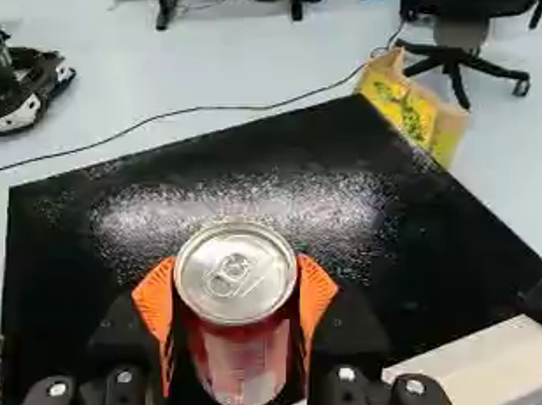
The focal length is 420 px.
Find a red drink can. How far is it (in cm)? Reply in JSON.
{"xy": [237, 269], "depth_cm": 18.1}
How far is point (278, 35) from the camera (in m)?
2.494
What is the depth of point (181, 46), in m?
2.500
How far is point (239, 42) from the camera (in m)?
2.472
